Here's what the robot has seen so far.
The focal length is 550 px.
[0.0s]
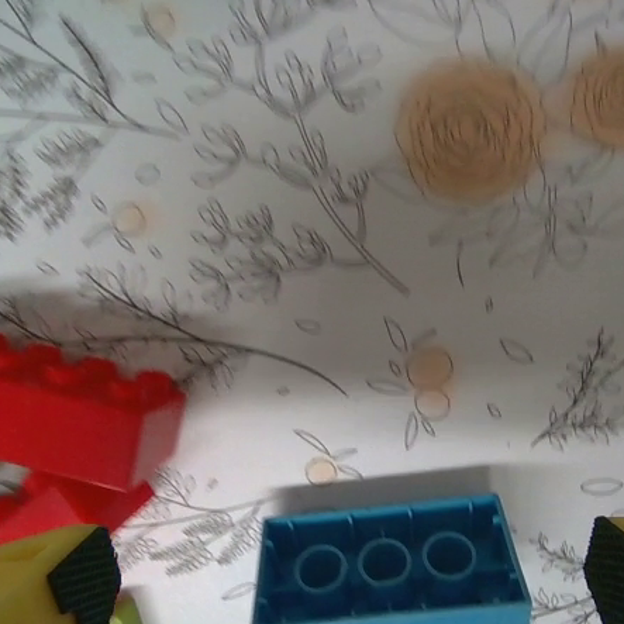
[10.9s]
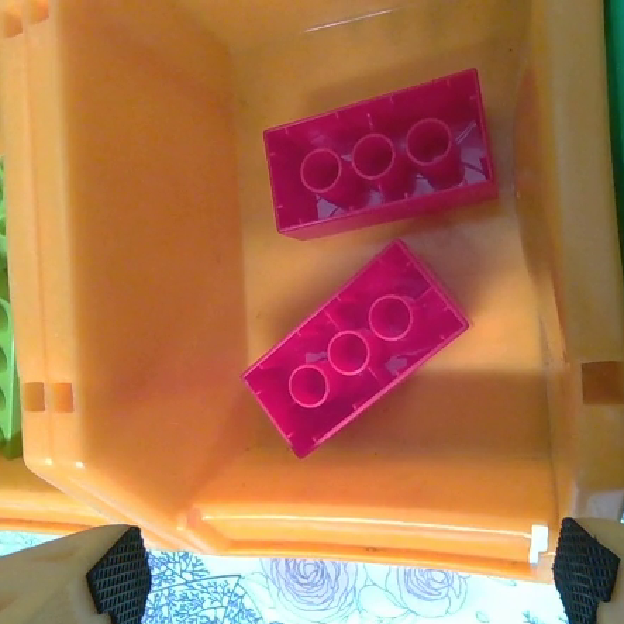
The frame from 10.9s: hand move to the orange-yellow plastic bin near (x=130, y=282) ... 55 millimetres to the left, 25 millimetres up, 63 millimetres forward.
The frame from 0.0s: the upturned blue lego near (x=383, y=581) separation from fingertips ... 56 millimetres.
